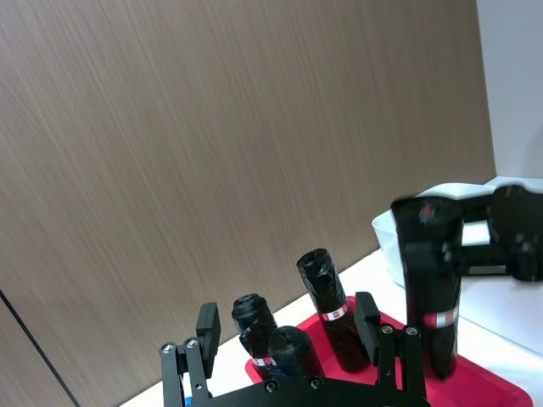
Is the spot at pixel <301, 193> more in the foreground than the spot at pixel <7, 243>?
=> No
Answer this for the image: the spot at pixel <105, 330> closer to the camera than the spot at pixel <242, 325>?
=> No
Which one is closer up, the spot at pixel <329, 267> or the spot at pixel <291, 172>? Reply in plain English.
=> The spot at pixel <329, 267> is closest.
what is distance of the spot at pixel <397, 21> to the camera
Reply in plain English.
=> 650 mm or so.
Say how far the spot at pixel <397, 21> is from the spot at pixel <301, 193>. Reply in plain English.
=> About 392 mm apart.
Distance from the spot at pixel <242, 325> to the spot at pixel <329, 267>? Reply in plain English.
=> They're about 122 mm apart.
